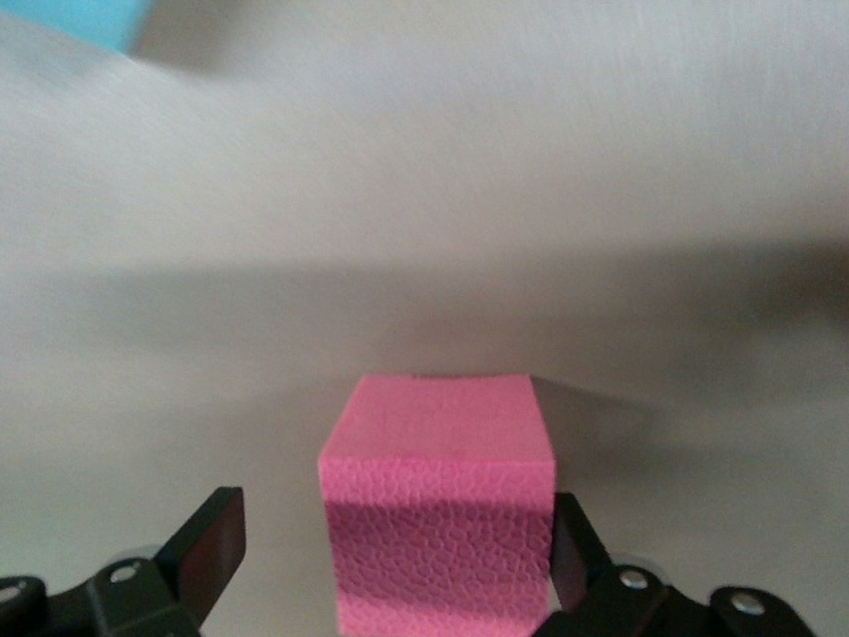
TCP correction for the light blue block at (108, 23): left 3.4 inches; up 6.0 inches
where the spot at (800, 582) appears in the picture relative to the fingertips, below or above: below
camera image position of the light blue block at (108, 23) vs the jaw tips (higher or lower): higher
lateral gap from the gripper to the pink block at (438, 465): right 0.5 inches
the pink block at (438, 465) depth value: 5.1 inches
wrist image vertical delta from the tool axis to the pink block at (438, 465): up 1.2 inches
